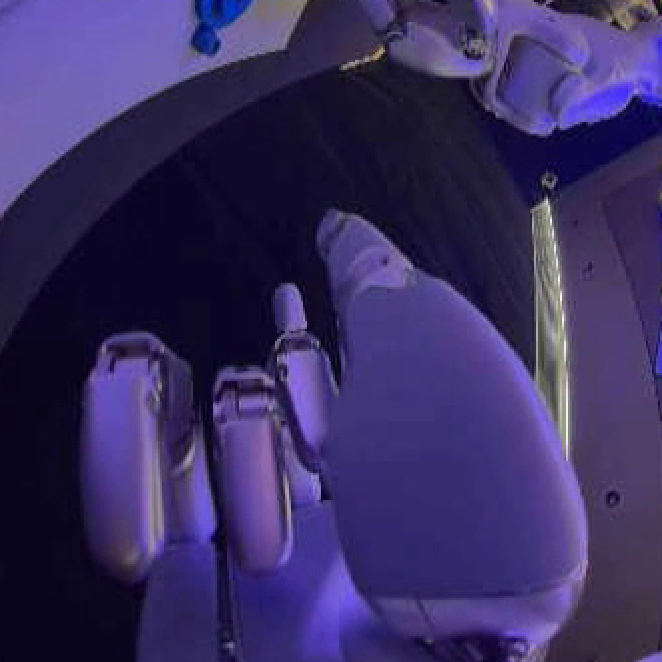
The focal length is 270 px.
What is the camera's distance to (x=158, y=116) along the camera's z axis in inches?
8.59

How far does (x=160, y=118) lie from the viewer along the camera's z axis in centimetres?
22.3

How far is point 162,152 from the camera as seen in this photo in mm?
267

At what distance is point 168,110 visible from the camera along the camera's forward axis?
8.88 inches
